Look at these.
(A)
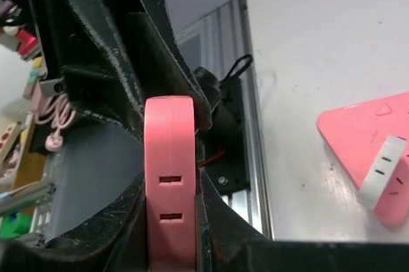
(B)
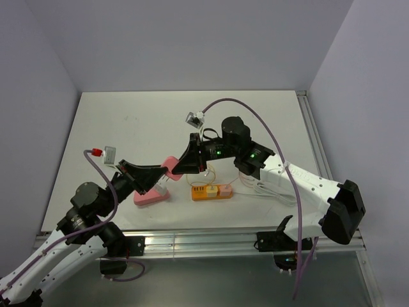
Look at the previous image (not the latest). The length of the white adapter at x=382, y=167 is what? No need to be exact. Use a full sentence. The longest side of the white adapter at x=382, y=167 is approximately 7 cm.
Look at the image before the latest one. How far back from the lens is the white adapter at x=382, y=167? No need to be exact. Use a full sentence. Relative to the camera, the white adapter at x=382, y=167 sits at a depth of 30 cm.
